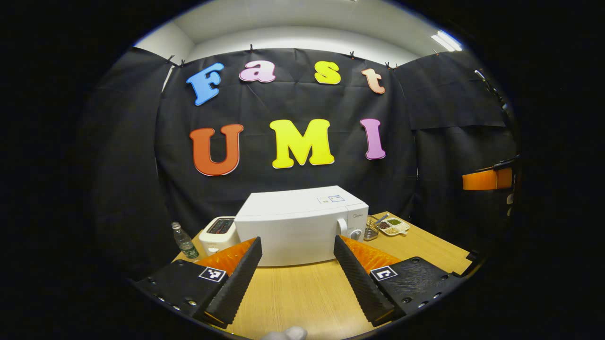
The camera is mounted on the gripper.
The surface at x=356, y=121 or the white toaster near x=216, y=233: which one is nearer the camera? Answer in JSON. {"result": "white toaster near x=216, y=233"}
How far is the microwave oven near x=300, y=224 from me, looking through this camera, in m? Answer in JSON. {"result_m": 0.371}
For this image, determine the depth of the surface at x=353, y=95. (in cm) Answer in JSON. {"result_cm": 80.5}
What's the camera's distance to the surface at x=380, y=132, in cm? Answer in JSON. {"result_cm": 83.4}
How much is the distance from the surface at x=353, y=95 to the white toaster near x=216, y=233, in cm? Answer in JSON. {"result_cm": 106.4}
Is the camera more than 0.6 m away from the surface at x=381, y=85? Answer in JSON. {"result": true}
